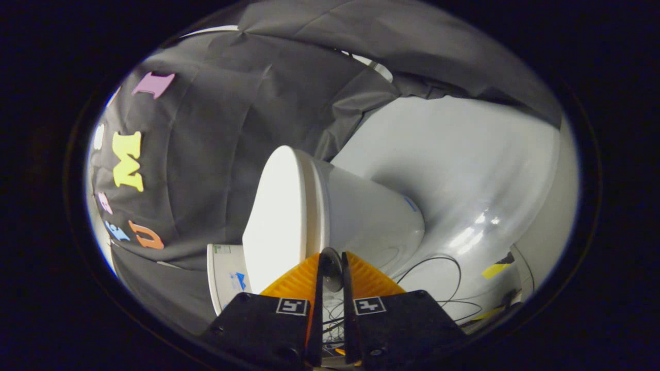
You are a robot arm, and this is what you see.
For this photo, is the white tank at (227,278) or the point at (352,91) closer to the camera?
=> The white tank at (227,278).
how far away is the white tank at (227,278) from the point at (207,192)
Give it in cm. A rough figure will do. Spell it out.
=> Sixty-six centimetres.
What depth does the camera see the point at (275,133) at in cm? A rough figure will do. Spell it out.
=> Eighty-one centimetres.
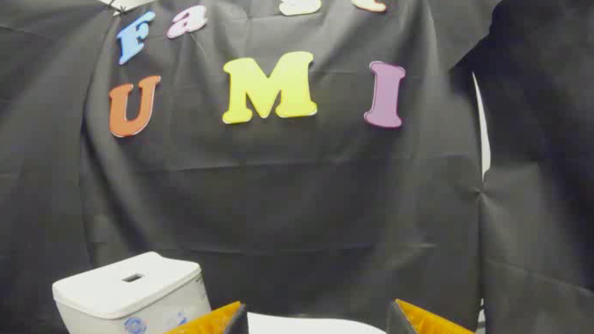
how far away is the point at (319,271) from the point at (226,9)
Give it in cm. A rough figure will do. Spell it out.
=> One hundred fifty-three centimetres.
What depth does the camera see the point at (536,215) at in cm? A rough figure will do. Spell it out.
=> Fifty-nine centimetres.
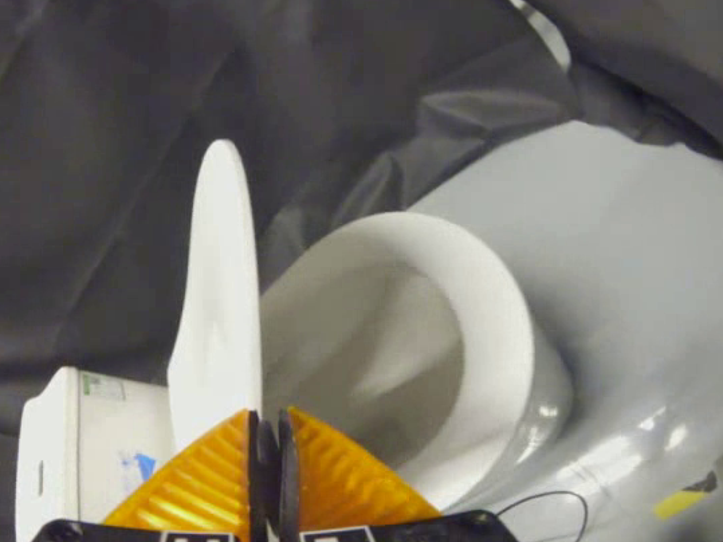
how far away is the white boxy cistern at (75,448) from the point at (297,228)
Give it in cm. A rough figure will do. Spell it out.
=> Eighty-one centimetres.
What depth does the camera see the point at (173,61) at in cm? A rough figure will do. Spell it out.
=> Sixty-eight centimetres.
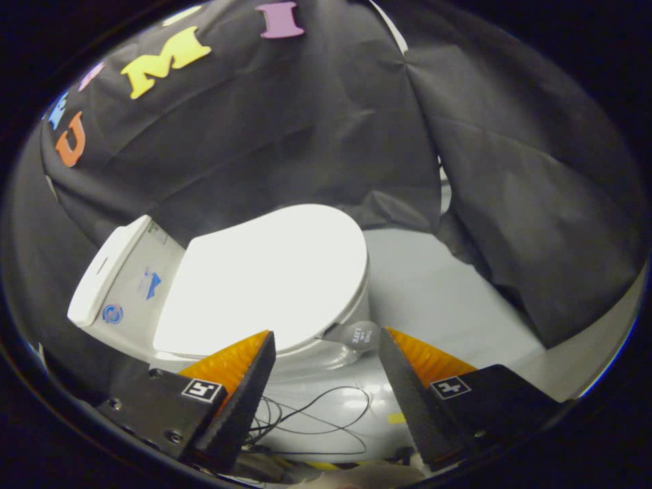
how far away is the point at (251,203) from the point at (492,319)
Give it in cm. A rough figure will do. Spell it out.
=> One hundred fifteen centimetres.
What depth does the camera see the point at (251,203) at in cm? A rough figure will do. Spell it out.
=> One hundred centimetres.
